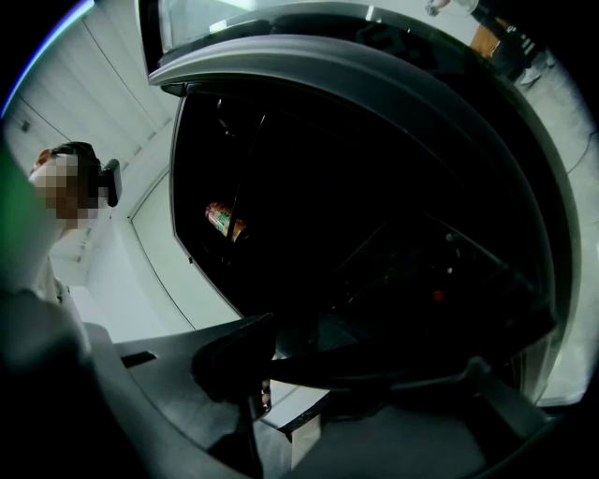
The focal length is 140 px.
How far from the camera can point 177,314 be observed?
78.1 cm

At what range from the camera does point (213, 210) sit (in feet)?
0.951

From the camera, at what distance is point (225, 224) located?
287 millimetres

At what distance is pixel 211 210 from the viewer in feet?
0.953

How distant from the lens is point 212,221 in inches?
11.65

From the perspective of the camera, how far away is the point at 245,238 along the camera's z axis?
310 millimetres

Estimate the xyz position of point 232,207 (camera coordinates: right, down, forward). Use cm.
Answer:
(-15.5, -7.6, 30.4)

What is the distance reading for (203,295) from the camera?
84.4cm

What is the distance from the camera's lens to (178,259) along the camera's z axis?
918 mm

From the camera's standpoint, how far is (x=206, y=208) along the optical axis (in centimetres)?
29.5
